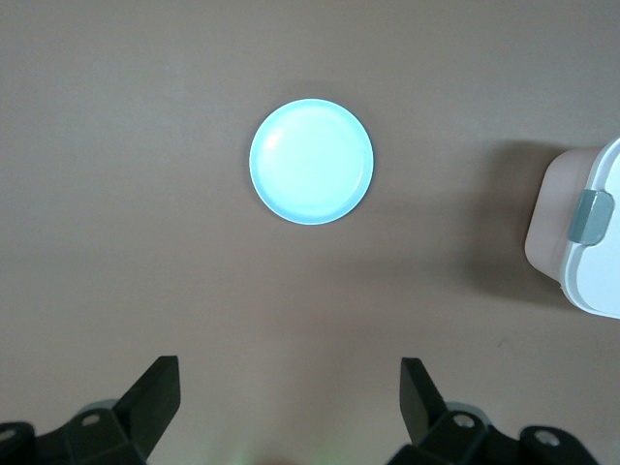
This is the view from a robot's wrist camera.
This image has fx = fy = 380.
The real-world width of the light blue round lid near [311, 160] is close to eighteen centimetres.
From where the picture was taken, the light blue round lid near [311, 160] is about fifty-seven centimetres away.
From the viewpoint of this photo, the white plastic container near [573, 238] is forty-six centimetres away.
